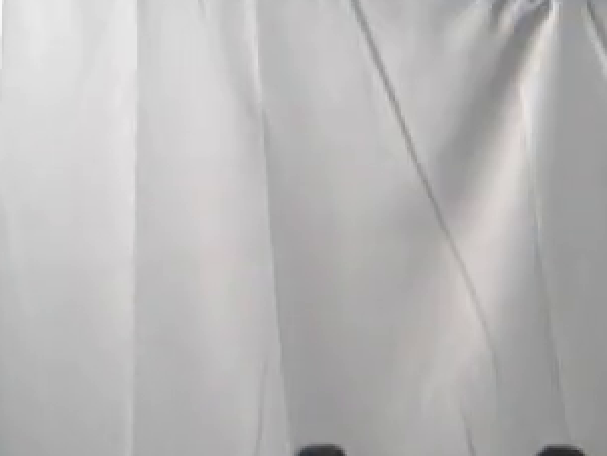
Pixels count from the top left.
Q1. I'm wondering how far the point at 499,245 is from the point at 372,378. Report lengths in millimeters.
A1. 178mm.

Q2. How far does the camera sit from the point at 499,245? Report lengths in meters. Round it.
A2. 0.93m.

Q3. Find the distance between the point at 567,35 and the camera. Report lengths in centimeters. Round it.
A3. 100cm.

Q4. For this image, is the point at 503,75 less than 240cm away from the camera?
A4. Yes.

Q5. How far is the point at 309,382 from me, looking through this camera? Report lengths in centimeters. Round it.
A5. 87cm.

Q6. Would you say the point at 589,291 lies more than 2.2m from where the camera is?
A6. No.

